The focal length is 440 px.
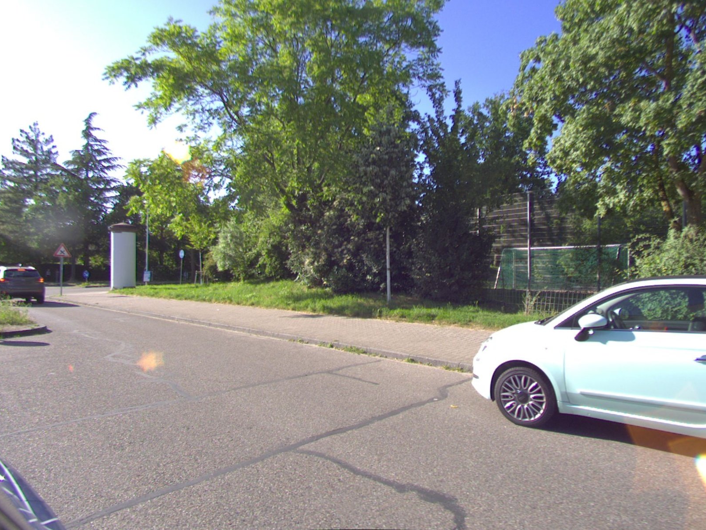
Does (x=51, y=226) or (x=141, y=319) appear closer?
(x=141, y=319)

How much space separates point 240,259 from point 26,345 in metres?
13.2

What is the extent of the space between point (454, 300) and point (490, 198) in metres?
3.23

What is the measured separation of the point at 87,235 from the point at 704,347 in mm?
59488

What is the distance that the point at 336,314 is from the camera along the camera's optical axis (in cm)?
1332

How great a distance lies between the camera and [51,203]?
46.8 meters

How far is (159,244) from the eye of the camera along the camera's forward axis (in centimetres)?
5540

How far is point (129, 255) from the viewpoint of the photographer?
91.9 ft

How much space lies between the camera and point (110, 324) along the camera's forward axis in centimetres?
1311

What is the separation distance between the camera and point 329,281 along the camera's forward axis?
16582mm

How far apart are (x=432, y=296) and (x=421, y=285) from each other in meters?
0.46

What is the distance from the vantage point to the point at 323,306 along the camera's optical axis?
1413cm

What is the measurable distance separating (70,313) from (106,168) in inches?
2078

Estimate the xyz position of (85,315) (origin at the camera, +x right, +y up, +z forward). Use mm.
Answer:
(-9799, -1804, 16426)

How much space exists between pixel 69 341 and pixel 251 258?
12.6 metres

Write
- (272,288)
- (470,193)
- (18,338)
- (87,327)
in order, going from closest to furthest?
(18,338) < (87,327) < (470,193) < (272,288)

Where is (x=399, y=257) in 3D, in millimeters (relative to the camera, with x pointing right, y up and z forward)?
(1580, 247, 14939)

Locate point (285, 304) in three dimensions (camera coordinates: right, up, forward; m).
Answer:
(-2.31, -1.32, 15.37)

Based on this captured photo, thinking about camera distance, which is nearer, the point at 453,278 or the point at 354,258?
the point at 453,278

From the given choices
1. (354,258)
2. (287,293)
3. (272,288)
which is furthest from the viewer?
(272,288)

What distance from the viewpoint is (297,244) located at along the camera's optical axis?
17376mm

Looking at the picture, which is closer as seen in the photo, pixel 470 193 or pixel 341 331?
pixel 341 331

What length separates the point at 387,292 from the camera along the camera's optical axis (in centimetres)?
1385
